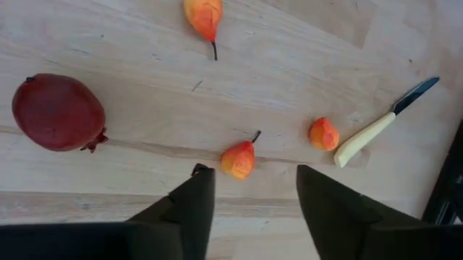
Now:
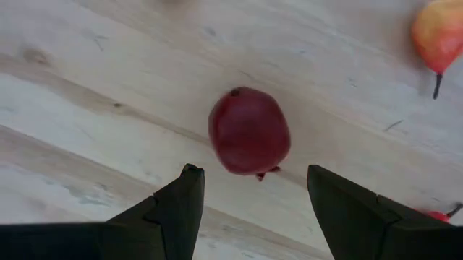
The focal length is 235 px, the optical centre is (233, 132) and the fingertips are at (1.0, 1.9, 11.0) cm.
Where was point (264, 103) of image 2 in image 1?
[64, 85]
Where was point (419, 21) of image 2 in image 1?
[184, 2]
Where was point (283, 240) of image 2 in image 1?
[147, 199]
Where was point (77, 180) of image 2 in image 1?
out of view
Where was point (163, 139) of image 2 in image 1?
out of view
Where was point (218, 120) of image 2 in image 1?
[19, 107]
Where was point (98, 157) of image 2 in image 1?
out of view
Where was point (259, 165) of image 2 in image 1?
[77, 139]
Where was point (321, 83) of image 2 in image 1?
[129, 60]
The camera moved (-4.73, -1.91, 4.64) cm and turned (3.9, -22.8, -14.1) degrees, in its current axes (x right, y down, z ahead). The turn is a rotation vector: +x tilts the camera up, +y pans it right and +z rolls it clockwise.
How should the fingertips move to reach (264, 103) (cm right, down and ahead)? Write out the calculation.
Same point in image 1: (64, 85)
Lens distortion: small
Without the rotation = (64, 85) rotated by (-3.9, 22.8, 14.1) degrees = (191, 85)
Disparity in x = 191 - 264 = -73 px
Pixels from centre = 191 - 233 = -42 px
Depth = (focal length * move right - pixels from centre * move ahead) / disparity = (235 * (-4.73) - (-42) * 4.64) / (-73) = (-1111.55 - (-194.88)) / (-73) = -916.67 / (-73) = 12.6 cm
Right of the camera = (x - centre x) * depth / focal length = (264 - 233) * 12.6 / 235 = 1.7 cm
Down from the camera = (y - centre y) * depth / focal length = (103 - 132) * 12.6 / 235 = -1.6 cm
From the fingertips = (right, down, depth) - fingertips = (1.7, -1.6, 12.6) - (1.0, 1.9, 11.0) = (0.7, -3.5, 1.6) cm
Would closing now pinch that exact spot? no
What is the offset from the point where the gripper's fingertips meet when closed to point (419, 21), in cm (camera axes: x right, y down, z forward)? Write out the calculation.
Same point in image 1: (184, 2)
Lens distortion: small
Without the rotation = (184, 2) rotated by (-3.9, 22.8, 14.1) degrees = (309, 23)
Disparity in x = 309 - 419 = -110 px
Pixels from centre = 309 - 233 = 76 px
Depth = (focal length * move right - pixels from centre * move ahead) / disparity = (235 * (-4.73) - 76 * 4.64) / (-110) = (-1111.55 - 352.64) / (-110) = -1464.19 / (-110) = 13.3 cm
Right of the camera ~ 10.7 cm
Down from the camera ~ -6.4 cm
From the fingertips = (right, down, depth) - fingertips = (10.7, -6.4, 13.3) - (1.0, 1.9, 11.0) = (9.7, -8.3, 2.3) cm
Would closing now pinch that exact spot? no
